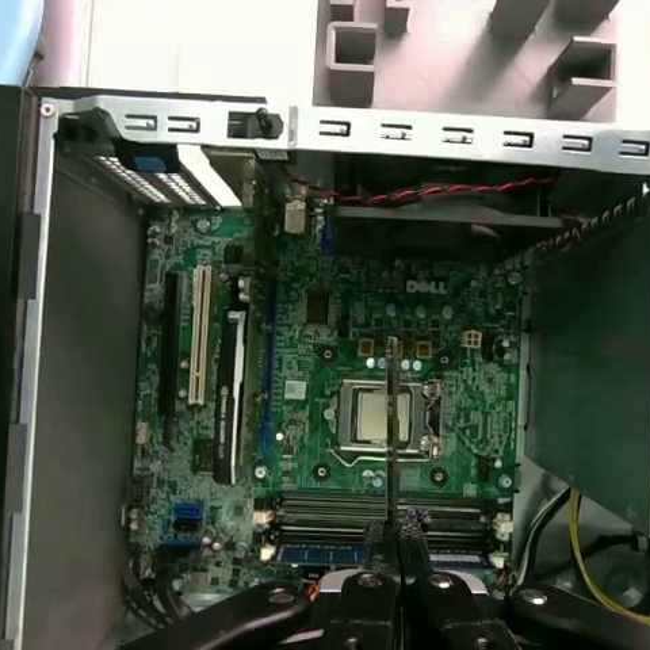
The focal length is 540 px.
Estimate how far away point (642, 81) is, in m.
0.371
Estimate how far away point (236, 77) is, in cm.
36.3
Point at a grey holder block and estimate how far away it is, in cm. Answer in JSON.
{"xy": [581, 73], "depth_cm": 34.9}
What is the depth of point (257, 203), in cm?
28.4
